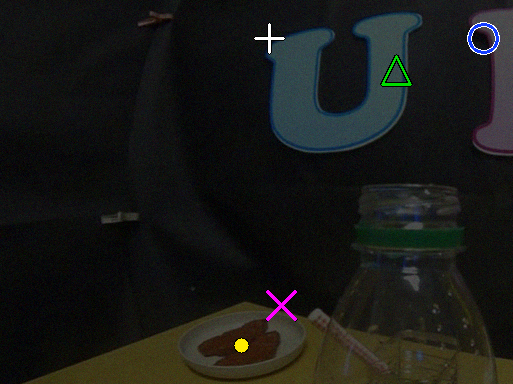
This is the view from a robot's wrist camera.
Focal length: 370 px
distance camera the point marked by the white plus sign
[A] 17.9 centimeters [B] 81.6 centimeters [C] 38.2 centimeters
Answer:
[B]
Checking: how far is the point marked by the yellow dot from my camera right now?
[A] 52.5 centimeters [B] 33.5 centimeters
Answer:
[A]
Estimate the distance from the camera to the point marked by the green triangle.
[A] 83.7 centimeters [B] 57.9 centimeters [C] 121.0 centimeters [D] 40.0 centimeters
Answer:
[B]
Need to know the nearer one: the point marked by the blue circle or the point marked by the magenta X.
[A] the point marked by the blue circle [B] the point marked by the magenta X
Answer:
[A]
